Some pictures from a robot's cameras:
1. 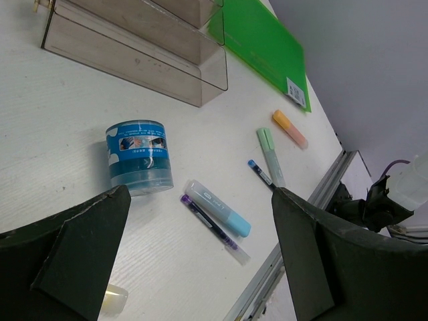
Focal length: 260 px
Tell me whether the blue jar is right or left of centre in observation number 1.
left
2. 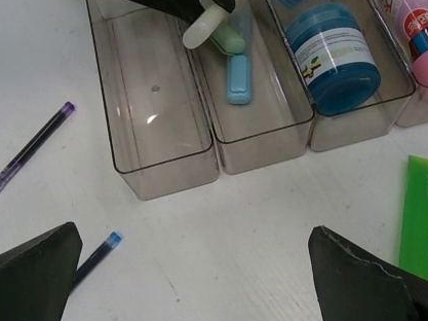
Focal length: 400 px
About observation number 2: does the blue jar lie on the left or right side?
right
